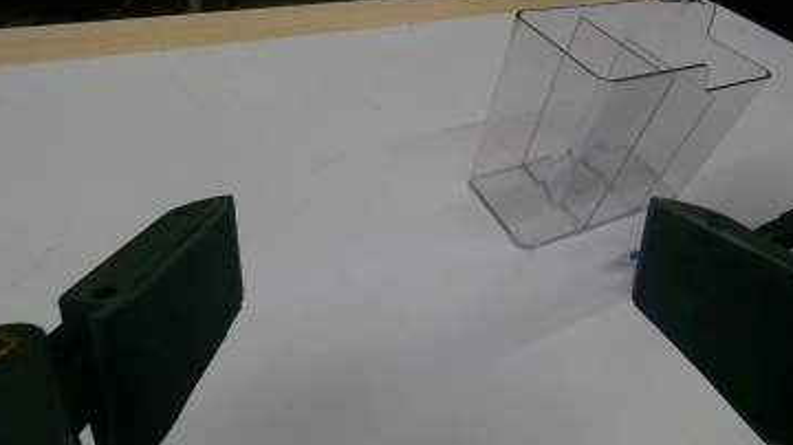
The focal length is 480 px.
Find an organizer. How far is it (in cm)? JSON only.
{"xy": [622, 98], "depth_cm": 18.7}
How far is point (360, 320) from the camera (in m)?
0.210
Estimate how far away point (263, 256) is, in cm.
22.8
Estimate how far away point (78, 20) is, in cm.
131.9
